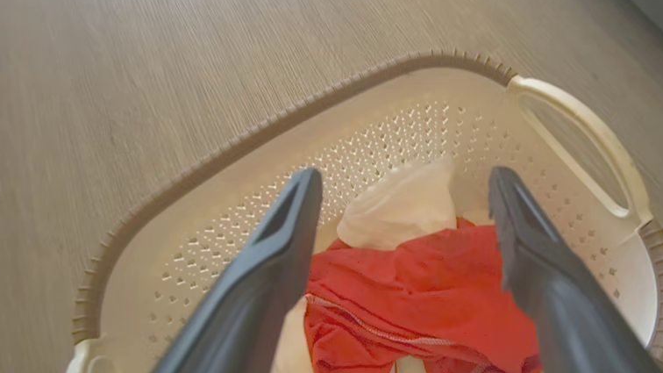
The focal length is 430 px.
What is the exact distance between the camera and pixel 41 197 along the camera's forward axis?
497mm

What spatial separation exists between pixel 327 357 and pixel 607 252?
20.9cm

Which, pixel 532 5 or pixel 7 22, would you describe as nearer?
pixel 532 5

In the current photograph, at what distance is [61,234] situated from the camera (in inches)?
18.77

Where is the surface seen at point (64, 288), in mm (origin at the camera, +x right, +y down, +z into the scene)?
(-241, 91, 457)

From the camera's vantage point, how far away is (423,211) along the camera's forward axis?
13.88 inches

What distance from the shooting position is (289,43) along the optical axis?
1.648 feet

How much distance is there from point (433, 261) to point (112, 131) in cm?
37.6

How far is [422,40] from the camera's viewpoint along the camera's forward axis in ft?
1.54

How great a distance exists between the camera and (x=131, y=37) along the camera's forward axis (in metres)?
0.55

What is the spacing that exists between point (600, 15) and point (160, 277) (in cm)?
50.2

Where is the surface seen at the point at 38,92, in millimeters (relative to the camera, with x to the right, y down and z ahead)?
(-334, -110, 550)

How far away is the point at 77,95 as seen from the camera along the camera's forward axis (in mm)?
536

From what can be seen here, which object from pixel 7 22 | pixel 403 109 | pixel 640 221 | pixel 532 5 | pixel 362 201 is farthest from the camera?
pixel 7 22

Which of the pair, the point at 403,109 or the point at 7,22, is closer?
the point at 403,109

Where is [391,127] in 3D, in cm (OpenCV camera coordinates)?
(4.5, -4.5, 32.7)

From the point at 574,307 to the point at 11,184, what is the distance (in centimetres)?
57.7

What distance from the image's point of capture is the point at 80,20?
1.901 ft

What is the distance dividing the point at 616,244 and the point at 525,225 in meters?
0.20

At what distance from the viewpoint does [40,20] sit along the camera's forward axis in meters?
0.59

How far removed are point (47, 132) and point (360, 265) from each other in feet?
1.28

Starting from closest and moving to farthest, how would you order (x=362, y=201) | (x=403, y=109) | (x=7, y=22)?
(x=403, y=109)
(x=362, y=201)
(x=7, y=22)

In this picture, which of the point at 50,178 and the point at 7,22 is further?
the point at 7,22
